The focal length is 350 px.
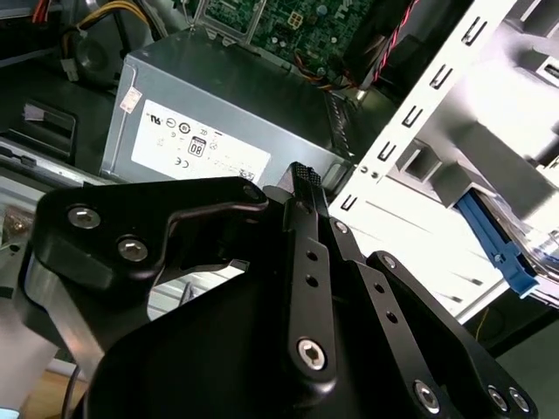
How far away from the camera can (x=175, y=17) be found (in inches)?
11.86

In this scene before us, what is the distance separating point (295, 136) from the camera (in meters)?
0.202

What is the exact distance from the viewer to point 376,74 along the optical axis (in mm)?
177

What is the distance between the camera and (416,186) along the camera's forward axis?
39.1cm

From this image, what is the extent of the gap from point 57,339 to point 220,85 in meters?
0.165

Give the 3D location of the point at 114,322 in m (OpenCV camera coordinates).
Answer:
(-0.032, 0.023, 0.068)

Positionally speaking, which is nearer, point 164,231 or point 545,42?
point 164,231

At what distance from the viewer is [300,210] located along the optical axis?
121mm

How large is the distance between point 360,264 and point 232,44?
24.4 cm

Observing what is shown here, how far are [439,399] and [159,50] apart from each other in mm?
220

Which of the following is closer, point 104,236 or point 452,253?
point 104,236

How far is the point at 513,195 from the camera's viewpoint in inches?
10.14

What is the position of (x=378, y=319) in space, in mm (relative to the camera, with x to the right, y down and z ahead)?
(23, 26, 80)

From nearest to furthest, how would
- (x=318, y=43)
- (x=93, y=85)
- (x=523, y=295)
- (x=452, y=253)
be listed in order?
(x=523, y=295), (x=318, y=43), (x=93, y=85), (x=452, y=253)

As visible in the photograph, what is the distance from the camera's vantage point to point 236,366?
64mm

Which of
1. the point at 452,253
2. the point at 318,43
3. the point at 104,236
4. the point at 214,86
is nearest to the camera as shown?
the point at 104,236

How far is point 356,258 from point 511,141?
1.090 ft

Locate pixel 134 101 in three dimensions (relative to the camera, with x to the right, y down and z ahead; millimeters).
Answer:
(-81, -60, 195)

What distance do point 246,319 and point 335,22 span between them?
285mm

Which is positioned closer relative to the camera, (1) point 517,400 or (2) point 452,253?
(1) point 517,400

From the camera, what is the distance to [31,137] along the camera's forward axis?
210mm

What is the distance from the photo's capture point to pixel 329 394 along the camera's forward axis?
0.066 metres

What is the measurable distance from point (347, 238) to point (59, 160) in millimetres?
190
